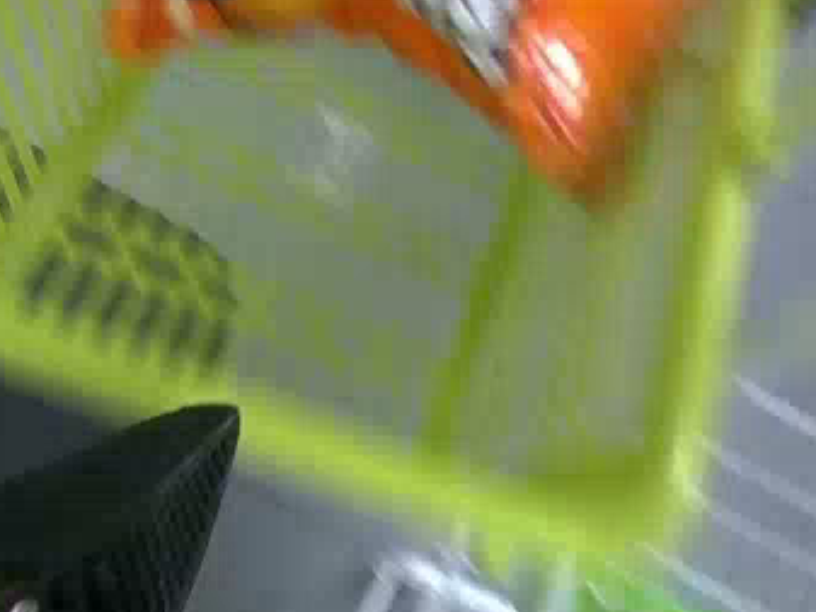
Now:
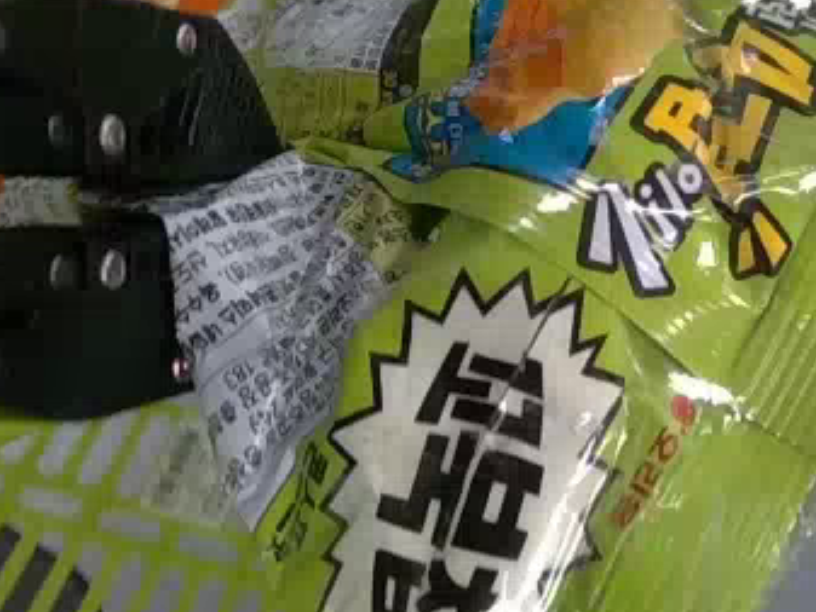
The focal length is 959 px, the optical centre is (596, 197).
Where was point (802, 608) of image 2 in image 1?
[793, 285]
